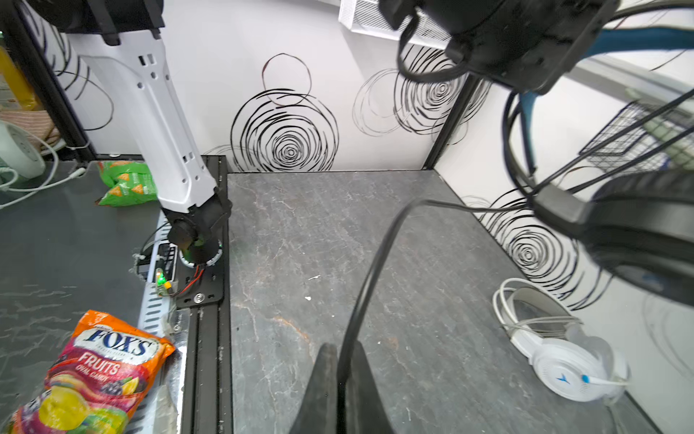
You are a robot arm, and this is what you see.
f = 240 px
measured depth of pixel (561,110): 58.7 cm.
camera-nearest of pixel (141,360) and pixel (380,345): Pixel (141,360).
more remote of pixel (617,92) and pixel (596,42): Pixel (617,92).
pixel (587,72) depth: 52.9 cm.
